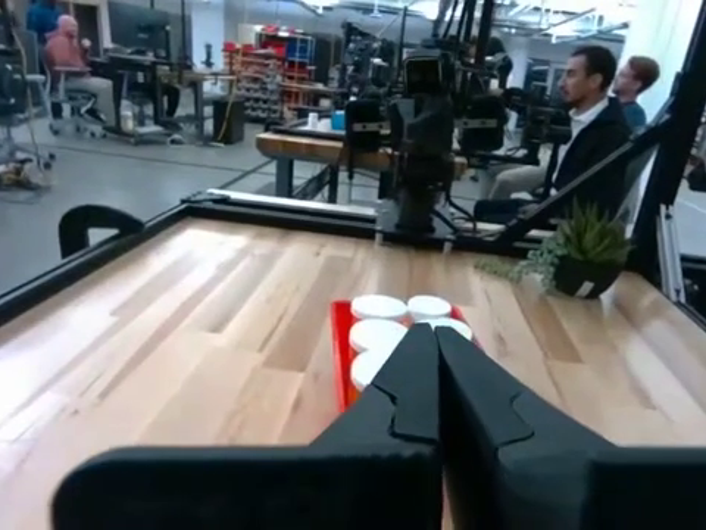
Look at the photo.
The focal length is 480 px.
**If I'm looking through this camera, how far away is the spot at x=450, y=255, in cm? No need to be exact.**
Approx. 73 cm

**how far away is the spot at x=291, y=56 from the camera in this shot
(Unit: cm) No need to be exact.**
Approx. 404 cm

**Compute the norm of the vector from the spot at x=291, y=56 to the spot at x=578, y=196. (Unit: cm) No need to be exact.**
Approx. 381 cm

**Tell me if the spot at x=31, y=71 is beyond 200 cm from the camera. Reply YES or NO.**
YES

